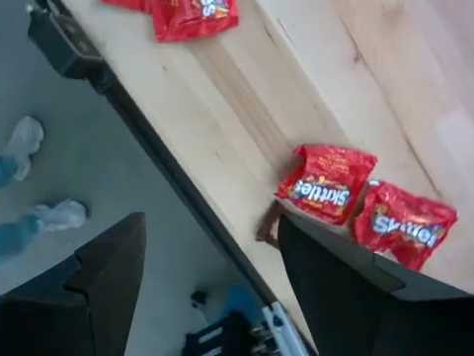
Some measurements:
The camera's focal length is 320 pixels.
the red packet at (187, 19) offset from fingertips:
Left: 14 mm, then up: 85 mm, then forward: 204 mm.
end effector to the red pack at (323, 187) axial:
164 mm.
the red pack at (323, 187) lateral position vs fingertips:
Right: 105 mm.
